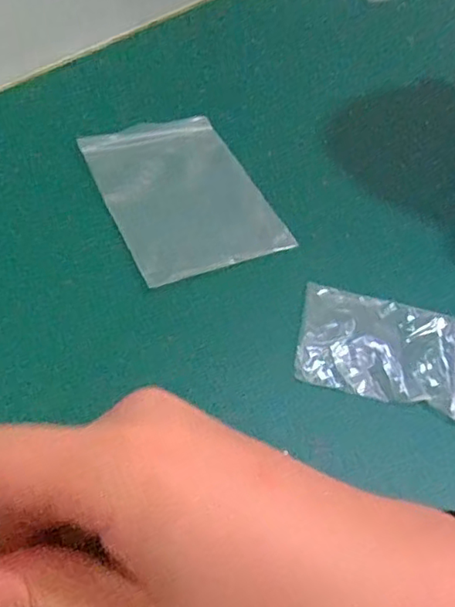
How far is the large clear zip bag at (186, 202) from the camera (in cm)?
46.5
